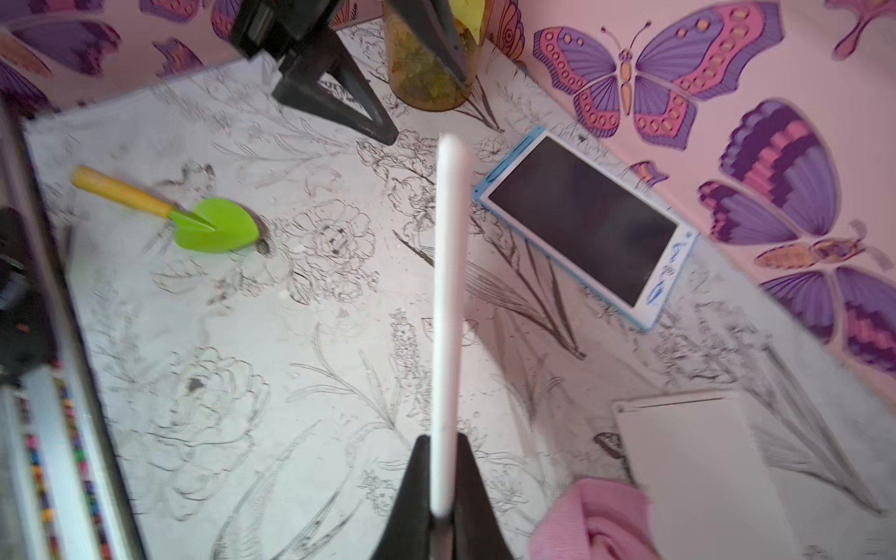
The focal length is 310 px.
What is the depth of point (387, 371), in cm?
33.8
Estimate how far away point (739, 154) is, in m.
0.413
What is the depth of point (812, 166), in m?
0.367
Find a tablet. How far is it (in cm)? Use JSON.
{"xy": [620, 243], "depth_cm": 43.9}
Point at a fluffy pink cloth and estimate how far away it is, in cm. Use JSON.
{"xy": [595, 523], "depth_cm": 28.7}
